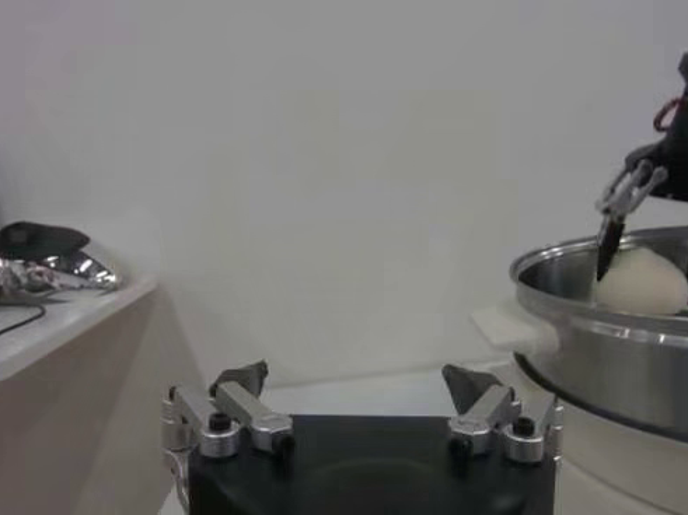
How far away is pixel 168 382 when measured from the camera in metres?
0.750

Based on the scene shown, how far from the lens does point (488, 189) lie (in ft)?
2.214

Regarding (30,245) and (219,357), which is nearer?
(30,245)

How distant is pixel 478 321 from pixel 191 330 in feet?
1.670

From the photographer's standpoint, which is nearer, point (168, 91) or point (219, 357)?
point (168, 91)

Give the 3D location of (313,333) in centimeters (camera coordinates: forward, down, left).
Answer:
(72.4, 12.0, 4.9)

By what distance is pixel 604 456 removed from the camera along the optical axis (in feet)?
1.011

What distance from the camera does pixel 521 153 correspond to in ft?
2.179

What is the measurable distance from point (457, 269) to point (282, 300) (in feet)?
0.893

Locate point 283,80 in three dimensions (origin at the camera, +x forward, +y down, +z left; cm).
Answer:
(65.7, -25.3, 8.6)

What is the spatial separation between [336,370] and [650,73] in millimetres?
625

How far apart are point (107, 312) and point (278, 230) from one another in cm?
25.7

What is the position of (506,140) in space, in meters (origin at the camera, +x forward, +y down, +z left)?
(0.662, -0.168, -0.233)

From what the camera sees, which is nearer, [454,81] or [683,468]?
[683,468]

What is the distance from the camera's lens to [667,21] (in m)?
0.623

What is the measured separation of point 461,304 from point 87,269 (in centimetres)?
54.8

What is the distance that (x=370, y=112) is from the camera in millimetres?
661

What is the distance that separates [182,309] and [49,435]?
339mm

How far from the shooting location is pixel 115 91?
2.192 ft

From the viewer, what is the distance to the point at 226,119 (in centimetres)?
66.9

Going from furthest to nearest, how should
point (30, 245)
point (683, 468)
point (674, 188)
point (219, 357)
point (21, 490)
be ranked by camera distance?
point (21, 490)
point (219, 357)
point (30, 245)
point (674, 188)
point (683, 468)

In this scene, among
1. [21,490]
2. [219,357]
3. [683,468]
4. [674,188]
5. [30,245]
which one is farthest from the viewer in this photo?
[21,490]

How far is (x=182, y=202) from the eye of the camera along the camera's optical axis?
2.270 feet
